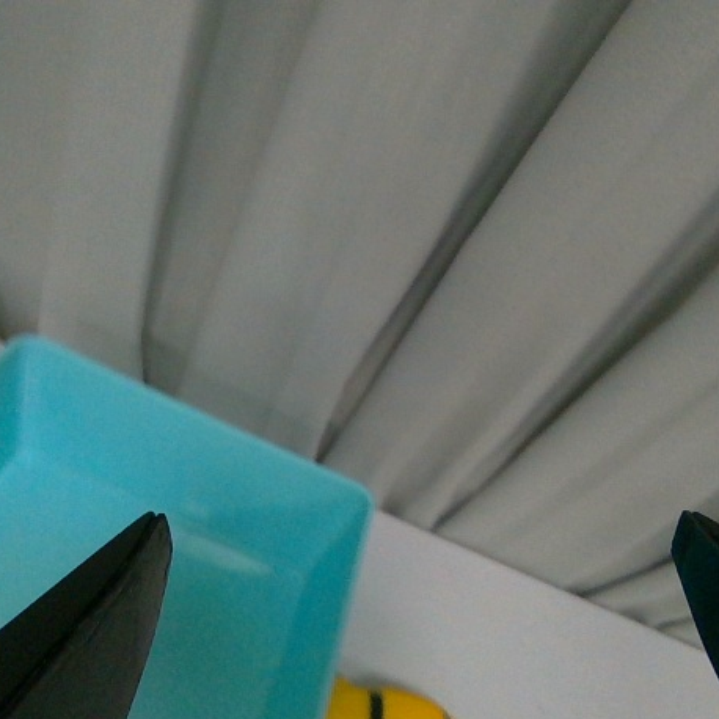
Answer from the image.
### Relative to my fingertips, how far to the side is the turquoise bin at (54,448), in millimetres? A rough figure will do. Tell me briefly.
It comes to 215 millimeters left.

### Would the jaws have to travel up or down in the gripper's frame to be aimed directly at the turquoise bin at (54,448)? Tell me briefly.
Go down.

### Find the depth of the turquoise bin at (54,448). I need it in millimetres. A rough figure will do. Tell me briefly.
It's about 426 millimeters away.

